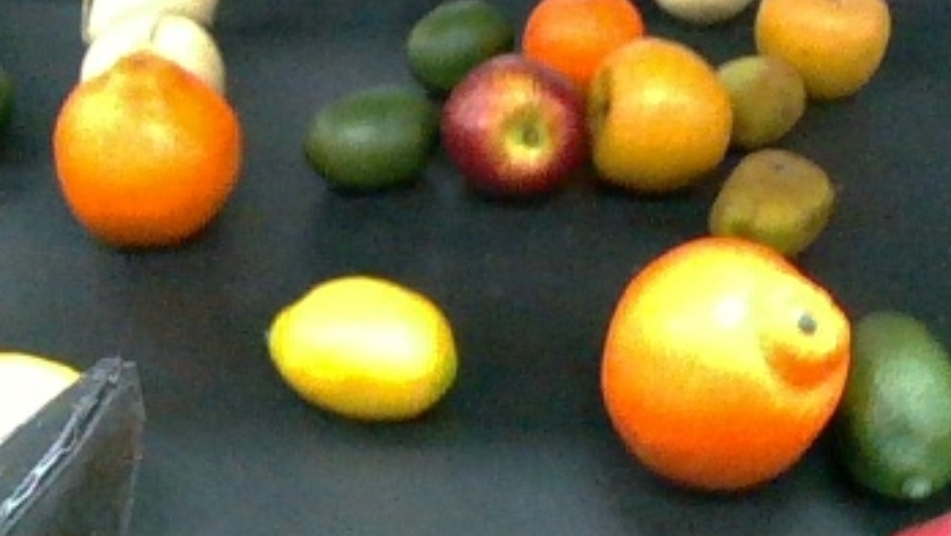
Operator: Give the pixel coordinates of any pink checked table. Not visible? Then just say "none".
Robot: none
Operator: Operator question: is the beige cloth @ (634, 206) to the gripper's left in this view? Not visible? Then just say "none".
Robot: none
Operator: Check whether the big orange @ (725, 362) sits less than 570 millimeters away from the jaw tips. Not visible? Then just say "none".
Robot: yes
